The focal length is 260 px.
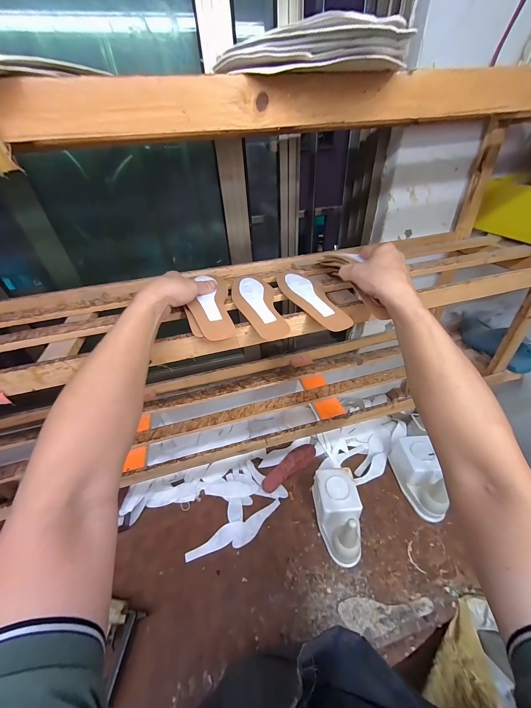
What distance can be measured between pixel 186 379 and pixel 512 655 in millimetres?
697

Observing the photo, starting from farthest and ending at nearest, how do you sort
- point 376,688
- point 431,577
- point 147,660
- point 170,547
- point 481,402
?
point 170,547, point 431,577, point 147,660, point 481,402, point 376,688

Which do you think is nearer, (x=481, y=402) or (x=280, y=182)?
(x=481, y=402)

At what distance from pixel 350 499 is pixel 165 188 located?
919 mm

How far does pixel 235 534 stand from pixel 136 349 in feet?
2.166

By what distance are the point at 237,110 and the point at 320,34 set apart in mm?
85

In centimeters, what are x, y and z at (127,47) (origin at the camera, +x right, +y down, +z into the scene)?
(-22.6, -50.3, 42.0)

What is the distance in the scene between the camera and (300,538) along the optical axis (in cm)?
69.6

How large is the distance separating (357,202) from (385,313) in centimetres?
50.7

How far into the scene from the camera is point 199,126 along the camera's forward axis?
0.246 m

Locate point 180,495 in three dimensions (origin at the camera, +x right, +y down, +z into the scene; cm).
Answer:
(-26.9, 44.7, 80.7)

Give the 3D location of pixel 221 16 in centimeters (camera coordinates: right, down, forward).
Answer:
(-7.1, -55.2, 41.9)

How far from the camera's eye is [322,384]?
26.95 inches

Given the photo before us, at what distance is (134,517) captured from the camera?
753 millimetres

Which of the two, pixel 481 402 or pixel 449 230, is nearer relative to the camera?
pixel 481 402

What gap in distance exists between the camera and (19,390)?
352 mm

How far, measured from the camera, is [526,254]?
0.565 metres

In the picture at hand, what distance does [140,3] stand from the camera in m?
0.397

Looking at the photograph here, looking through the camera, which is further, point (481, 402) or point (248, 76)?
point (481, 402)

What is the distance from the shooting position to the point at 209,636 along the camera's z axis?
1.870ft

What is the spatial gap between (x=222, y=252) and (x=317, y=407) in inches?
20.61

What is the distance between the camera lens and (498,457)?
259 mm

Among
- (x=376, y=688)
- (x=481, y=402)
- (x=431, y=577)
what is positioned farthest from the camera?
(x=431, y=577)
